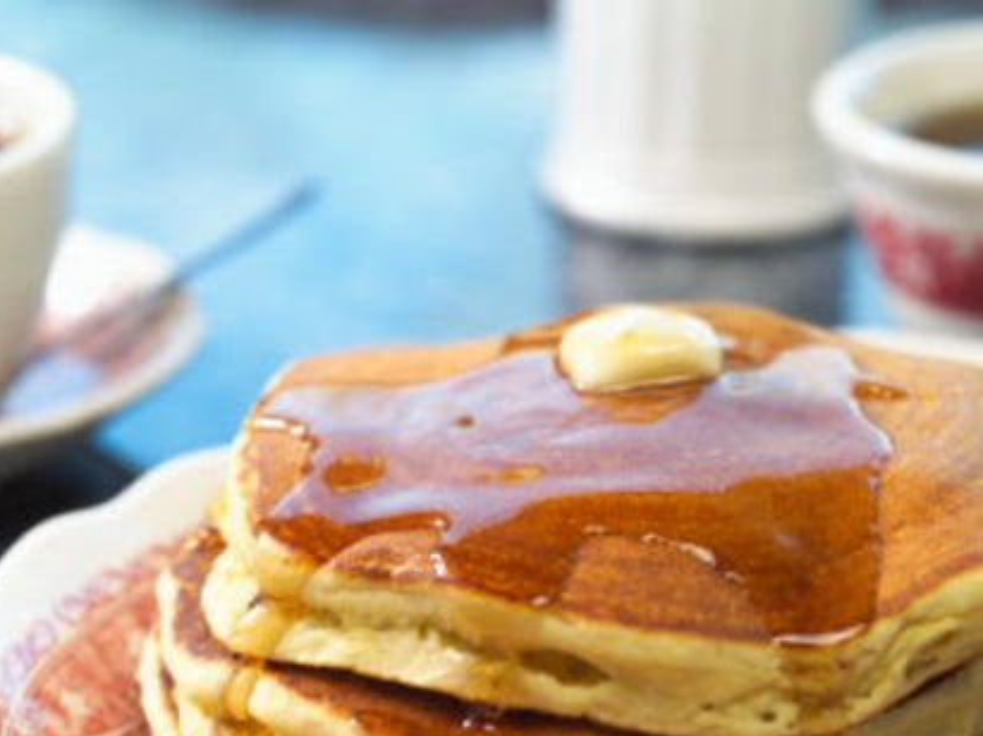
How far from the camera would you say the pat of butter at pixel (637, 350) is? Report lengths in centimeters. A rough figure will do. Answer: 56
